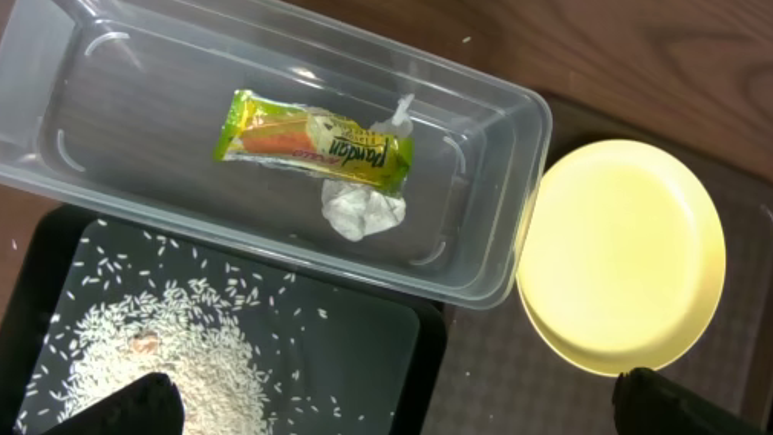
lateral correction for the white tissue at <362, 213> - Left
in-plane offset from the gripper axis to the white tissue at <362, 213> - Left: 2.2 centimeters, then down: 7.4 centimeters
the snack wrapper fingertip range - 27.0 centimeters
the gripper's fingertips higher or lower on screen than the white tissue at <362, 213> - Lower
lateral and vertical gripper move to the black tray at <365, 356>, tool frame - Left: 2.1 centimeters, then down: 18.2 centimeters
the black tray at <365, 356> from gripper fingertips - 28.7 centimeters
